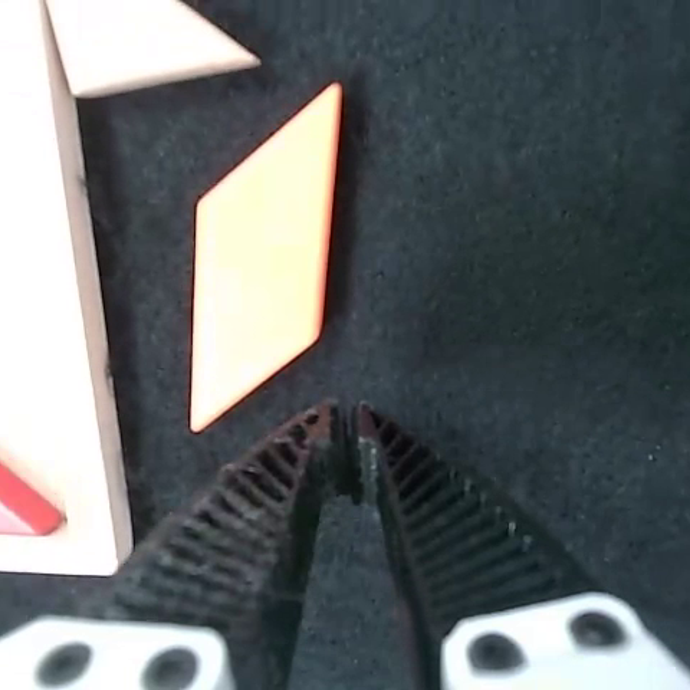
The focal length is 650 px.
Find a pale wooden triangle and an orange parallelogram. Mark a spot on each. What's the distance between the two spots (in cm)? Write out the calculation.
Pale wooden triangle: pixel (143, 43), depth ≈ 12.0 cm
Orange parallelogram: pixel (263, 259), depth ≈ 12.9 cm
Difference across the image ≈ 4.3 cm
Depth difference = 12.9 - 12.0 = 0.9 cm
Straight-line distance = √(difference across the image² + depth difference²) = √(4.3² + 0.9²) = 4.4 cm
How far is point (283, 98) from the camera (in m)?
0.129
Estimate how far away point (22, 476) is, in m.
0.151
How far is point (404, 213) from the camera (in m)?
0.135
